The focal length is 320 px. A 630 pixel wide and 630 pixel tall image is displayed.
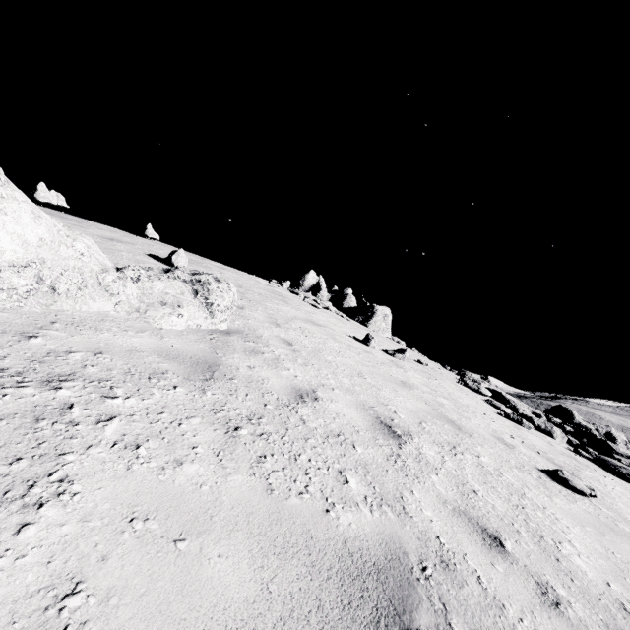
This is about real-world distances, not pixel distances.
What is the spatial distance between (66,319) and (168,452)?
2.31 meters

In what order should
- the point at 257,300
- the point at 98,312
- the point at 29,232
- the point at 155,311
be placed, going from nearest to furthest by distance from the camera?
the point at 29,232 < the point at 98,312 < the point at 155,311 < the point at 257,300

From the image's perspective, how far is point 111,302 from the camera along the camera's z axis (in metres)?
3.96

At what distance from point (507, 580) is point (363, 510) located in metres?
0.93

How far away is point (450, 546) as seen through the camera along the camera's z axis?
6.58 feet

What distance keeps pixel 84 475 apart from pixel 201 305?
11.5 ft

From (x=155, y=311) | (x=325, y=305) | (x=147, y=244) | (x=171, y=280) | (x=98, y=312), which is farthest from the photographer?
(x=325, y=305)

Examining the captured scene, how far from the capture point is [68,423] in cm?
178

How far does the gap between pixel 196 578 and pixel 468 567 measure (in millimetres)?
1599

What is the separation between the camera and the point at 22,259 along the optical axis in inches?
125

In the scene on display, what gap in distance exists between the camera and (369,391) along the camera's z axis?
16.7 feet

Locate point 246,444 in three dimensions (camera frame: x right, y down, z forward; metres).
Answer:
(-0.49, 0.93, 2.26)

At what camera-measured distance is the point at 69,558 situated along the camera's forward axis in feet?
3.68

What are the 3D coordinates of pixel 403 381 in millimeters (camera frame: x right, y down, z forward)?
(1920, 1448, 6863)

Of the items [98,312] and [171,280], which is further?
[171,280]

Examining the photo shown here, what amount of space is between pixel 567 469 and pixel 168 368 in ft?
22.5

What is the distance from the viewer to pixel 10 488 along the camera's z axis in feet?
4.23

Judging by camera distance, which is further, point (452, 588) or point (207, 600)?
point (452, 588)

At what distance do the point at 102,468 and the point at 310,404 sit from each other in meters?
2.22

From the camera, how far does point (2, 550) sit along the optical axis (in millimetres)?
1068

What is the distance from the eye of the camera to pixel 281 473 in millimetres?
2074

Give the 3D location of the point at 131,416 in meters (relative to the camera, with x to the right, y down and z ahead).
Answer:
(-1.20, 0.67, 2.06)

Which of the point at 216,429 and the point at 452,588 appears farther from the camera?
the point at 216,429
